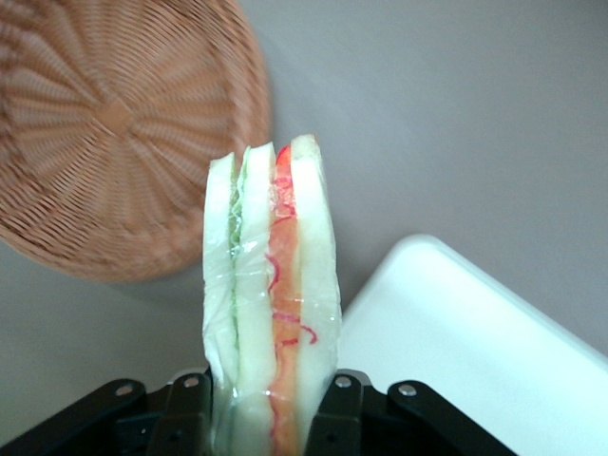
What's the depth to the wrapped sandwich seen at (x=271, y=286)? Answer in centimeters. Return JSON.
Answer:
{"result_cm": 12.2}
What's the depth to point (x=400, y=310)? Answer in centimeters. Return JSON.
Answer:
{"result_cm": 38.5}
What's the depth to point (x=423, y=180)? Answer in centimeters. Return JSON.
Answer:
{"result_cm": 36.2}
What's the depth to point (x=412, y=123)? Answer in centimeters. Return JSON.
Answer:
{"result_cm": 35.1}
